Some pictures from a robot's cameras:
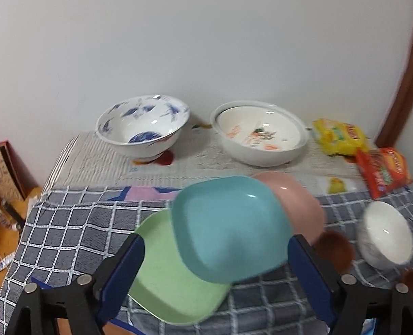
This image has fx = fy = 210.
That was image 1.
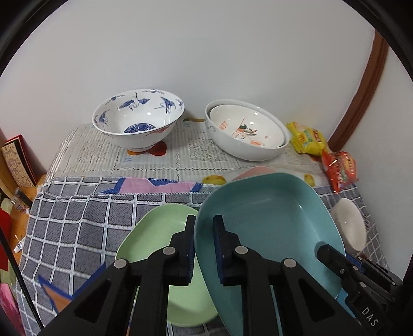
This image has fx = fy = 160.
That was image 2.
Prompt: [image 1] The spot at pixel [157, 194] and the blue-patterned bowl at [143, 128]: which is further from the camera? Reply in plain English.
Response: Out of the spot at pixel [157, 194] and the blue-patterned bowl at [143, 128], the one further from the camera is the blue-patterned bowl at [143, 128].

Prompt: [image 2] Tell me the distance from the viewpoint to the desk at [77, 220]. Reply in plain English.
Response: The depth of the desk at [77, 220] is 17.9cm.

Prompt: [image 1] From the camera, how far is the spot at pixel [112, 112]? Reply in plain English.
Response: From where the picture was taken, the spot at pixel [112, 112] is about 40.5cm away.

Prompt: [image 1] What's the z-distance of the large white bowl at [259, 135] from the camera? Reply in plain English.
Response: The camera is separated from the large white bowl at [259, 135] by 46.5cm.

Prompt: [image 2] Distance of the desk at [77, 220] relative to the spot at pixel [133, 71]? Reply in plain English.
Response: The straight-line distance between the spot at pixel [133, 71] and the desk at [77, 220] is 32.5cm.

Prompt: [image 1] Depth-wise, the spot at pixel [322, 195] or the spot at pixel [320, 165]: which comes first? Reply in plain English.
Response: Between the spot at pixel [320, 165] and the spot at pixel [322, 195], the nearer to the camera turns out to be the spot at pixel [322, 195].

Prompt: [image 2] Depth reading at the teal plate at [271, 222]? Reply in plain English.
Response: By my estimate, the teal plate at [271, 222] is 14.1cm from the camera.

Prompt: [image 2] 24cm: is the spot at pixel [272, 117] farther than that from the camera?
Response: yes

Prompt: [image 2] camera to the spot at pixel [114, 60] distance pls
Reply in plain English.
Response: In camera coordinates, the spot at pixel [114, 60] has a depth of 23.9cm.

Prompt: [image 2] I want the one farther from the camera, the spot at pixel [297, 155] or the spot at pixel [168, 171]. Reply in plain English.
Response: Between the spot at pixel [297, 155] and the spot at pixel [168, 171], the one lying at greater depth is the spot at pixel [297, 155].

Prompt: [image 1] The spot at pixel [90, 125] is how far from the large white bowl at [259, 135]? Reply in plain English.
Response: As the crow flies, the large white bowl at [259, 135] to the spot at pixel [90, 125] is 42.1cm.

